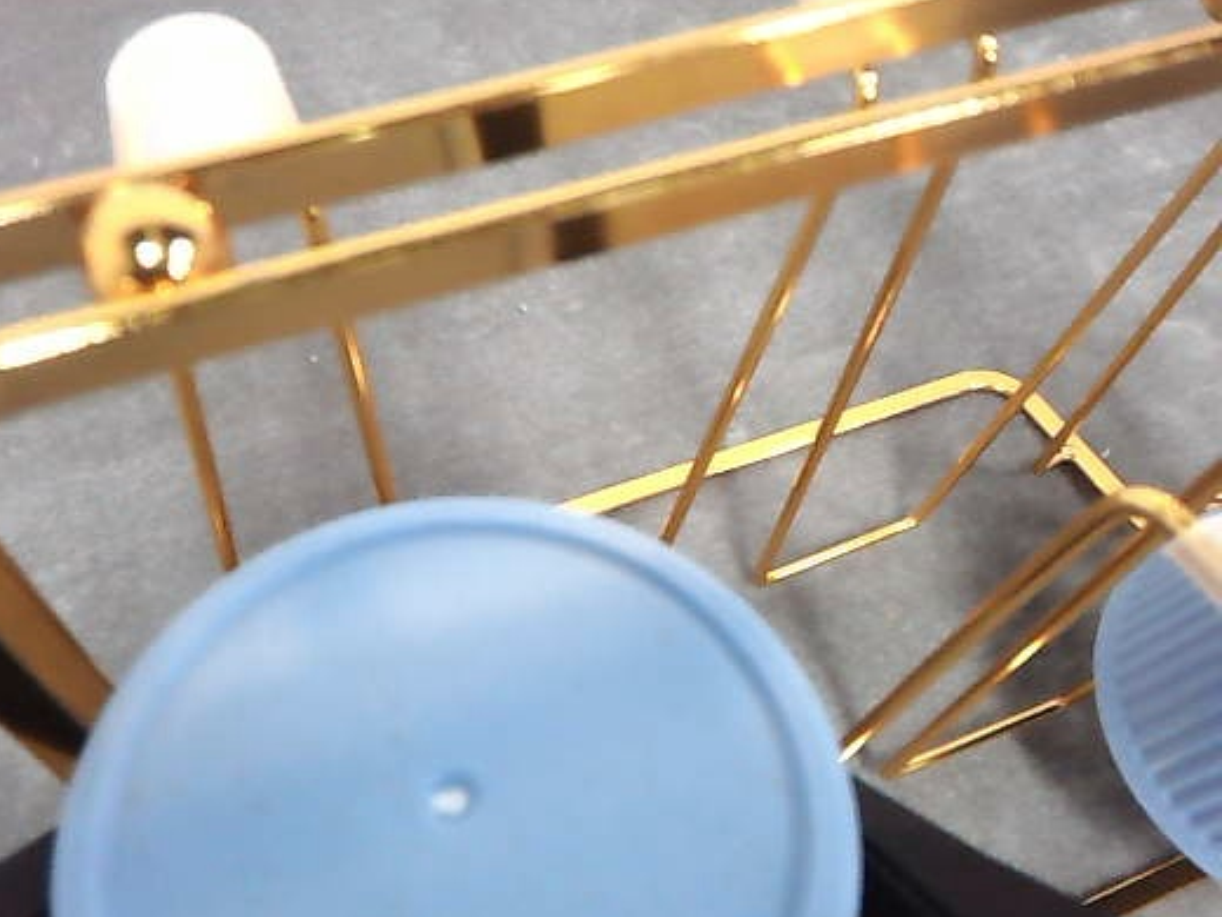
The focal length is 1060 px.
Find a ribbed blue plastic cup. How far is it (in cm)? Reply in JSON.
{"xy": [461, 817], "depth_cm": 8.2}
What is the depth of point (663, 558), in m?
0.095
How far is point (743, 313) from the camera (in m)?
0.300
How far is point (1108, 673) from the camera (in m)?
0.206
